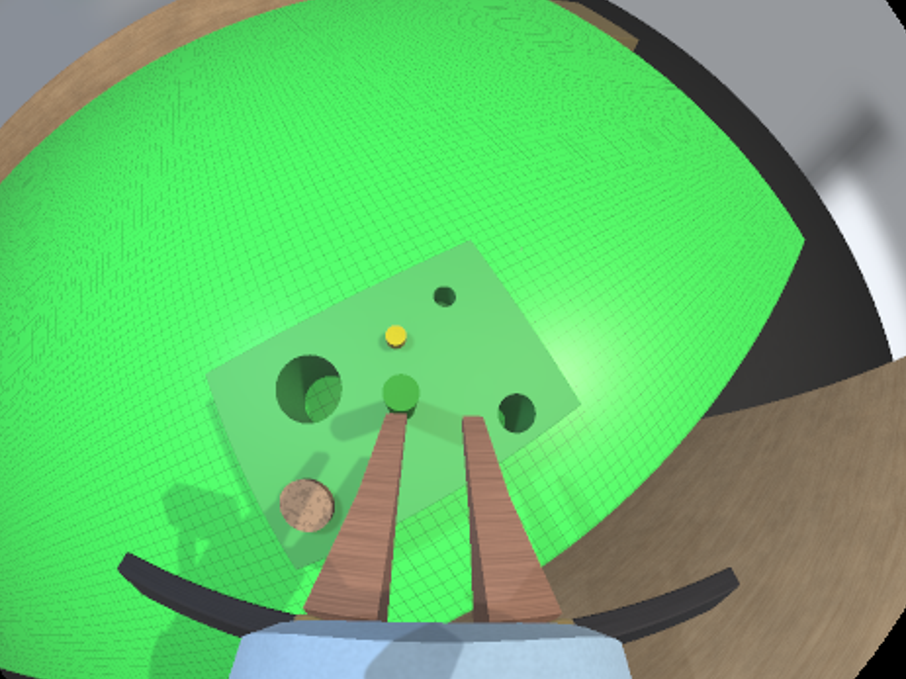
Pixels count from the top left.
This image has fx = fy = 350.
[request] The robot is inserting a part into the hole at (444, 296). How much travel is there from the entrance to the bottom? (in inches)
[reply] 1 inch.
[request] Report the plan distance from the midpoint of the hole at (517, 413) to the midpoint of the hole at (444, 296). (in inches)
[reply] 3 inches.
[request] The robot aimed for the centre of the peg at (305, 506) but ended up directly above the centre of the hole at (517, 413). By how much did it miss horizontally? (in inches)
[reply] 5 inches.
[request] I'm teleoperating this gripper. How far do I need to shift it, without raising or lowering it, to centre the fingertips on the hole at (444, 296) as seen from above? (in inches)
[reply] 3 inches.
